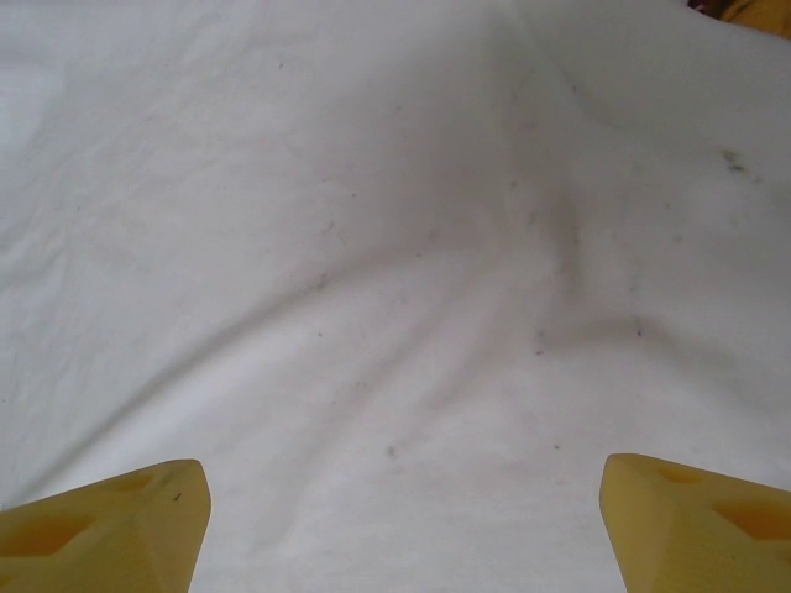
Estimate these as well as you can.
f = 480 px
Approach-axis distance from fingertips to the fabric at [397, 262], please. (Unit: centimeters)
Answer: 10.9
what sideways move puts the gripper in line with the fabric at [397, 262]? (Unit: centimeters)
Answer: 0.1 left
